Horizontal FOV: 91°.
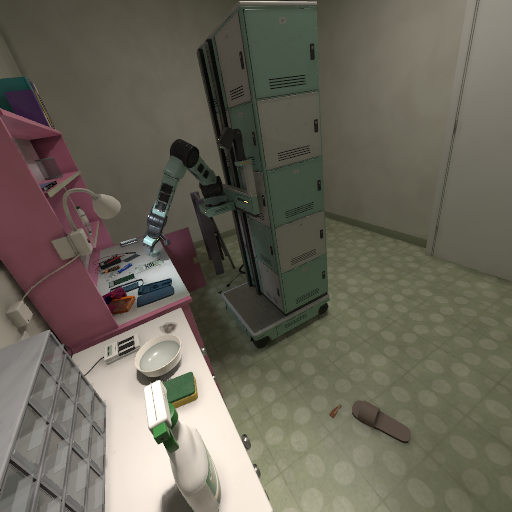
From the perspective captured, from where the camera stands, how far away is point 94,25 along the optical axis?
7.102 ft

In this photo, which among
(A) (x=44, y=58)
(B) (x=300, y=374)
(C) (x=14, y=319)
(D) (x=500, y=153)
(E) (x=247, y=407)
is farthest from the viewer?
(A) (x=44, y=58)

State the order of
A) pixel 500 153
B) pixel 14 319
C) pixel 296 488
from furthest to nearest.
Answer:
pixel 500 153 → pixel 296 488 → pixel 14 319

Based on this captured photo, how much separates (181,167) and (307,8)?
854mm

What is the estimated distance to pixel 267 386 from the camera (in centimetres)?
142.7

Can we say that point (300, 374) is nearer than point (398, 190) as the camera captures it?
Yes

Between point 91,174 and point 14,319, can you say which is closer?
point 14,319

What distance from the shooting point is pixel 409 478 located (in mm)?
986

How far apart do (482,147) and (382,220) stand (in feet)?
3.589

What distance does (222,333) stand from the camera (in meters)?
1.855

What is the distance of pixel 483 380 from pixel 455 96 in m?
1.775

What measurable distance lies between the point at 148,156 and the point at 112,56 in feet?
2.838

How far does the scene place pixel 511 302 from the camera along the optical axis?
1659 mm

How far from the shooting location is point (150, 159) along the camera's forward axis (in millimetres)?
2709

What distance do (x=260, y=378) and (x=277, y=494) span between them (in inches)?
20.81

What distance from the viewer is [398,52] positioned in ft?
6.613

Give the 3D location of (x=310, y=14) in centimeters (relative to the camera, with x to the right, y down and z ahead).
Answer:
(23.2, -103.0, 107.3)

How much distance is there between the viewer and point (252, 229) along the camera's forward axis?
160.6 cm

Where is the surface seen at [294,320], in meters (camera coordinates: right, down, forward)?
(0.259, 0.434, 1.693)

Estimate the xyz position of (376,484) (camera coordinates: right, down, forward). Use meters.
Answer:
(0.473, 0.896, 0.987)

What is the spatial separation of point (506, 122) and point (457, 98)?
1.112 ft

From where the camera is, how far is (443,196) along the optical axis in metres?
2.010

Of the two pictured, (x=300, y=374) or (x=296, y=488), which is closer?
(x=296, y=488)
